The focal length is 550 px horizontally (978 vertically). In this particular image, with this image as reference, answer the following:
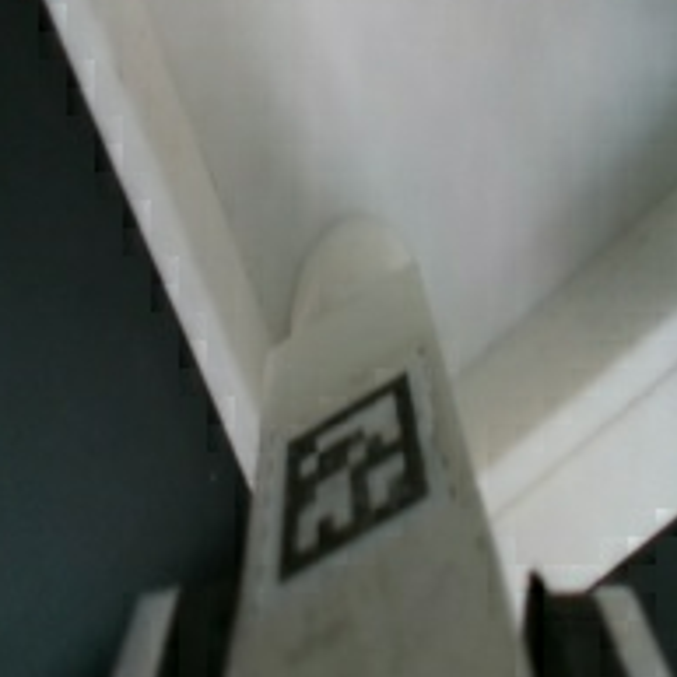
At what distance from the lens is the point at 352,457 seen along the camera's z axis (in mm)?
84

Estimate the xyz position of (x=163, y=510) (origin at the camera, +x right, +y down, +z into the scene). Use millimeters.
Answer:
(-48, 26, 153)

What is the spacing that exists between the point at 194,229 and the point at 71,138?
4.0 cm

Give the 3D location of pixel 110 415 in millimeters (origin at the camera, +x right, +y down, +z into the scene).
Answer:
(-59, 11, 146)

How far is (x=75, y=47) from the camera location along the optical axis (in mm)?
96

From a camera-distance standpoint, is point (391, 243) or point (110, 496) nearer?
point (391, 243)

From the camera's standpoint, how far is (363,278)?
12.0cm

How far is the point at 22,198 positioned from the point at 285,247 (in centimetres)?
6.1

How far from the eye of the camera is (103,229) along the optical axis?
0.134 m

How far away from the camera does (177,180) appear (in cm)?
10.9

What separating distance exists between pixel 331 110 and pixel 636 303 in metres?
0.072

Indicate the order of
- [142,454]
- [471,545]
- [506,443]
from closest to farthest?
[471,545]
[506,443]
[142,454]

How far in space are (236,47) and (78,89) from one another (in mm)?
36

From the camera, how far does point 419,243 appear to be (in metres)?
0.136

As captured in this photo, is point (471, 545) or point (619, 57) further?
point (619, 57)

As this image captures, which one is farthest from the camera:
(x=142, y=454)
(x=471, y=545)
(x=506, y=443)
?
(x=142, y=454)

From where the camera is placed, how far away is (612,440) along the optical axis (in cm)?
11.9

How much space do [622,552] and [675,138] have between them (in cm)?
5.7

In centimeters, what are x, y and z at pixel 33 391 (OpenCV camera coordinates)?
(-7.8, 0.8, 14.4)

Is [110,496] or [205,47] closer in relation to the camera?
[205,47]

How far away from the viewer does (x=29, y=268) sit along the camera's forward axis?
136 millimetres

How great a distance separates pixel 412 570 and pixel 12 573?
0.441 ft

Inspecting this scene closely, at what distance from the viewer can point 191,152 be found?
0.124 meters
